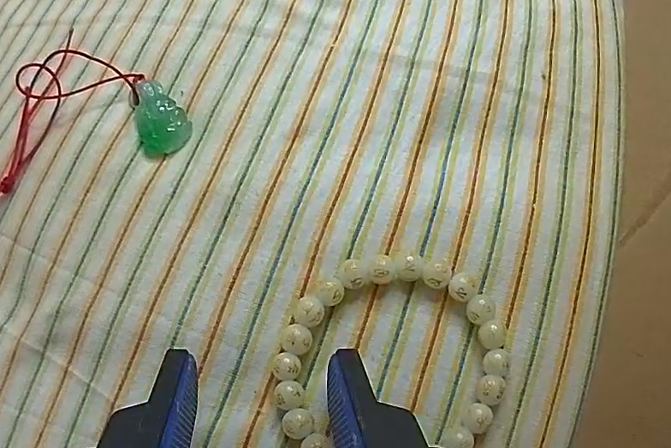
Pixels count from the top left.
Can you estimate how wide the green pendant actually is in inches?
Maybe 0.7 inches.
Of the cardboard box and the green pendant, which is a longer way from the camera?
The green pendant is further.
